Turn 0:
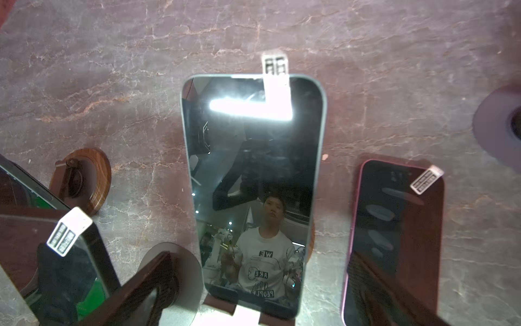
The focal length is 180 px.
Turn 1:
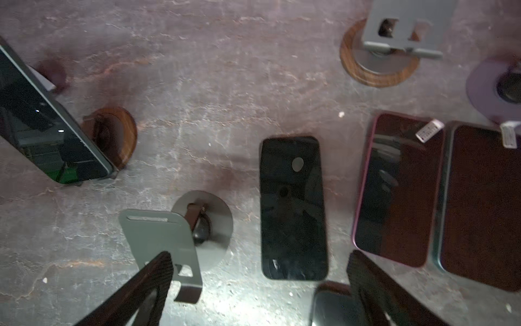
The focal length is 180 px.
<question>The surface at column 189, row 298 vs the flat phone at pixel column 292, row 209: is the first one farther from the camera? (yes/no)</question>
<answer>No.</answer>
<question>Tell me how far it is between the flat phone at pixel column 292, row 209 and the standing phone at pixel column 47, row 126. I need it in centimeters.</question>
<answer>~26.1 cm.</answer>
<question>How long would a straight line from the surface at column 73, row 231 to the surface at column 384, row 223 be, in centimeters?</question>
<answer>~37.8 cm.</answer>
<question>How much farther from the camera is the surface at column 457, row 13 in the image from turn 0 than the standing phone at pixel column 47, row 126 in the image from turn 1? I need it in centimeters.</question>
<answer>3.0 cm.</answer>
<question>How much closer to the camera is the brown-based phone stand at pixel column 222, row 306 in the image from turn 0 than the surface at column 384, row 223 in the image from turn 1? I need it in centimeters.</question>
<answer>5.7 cm.</answer>
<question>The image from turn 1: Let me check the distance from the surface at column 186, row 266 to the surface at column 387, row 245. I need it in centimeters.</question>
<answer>~19.6 cm.</answer>
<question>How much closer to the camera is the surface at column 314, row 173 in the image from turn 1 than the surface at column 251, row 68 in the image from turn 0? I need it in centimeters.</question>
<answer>3.4 cm.</answer>
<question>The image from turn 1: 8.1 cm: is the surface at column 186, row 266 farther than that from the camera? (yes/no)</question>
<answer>Yes.</answer>
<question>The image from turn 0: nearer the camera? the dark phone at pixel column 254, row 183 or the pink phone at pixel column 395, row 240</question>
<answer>The dark phone.</answer>
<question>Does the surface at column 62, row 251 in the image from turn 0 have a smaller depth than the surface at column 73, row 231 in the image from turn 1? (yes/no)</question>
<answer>Yes.</answer>
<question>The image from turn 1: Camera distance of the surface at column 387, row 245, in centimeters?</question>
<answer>~18.8 cm.</answer>
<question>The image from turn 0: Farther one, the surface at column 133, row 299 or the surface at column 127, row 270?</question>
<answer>The surface at column 127, row 270.</answer>
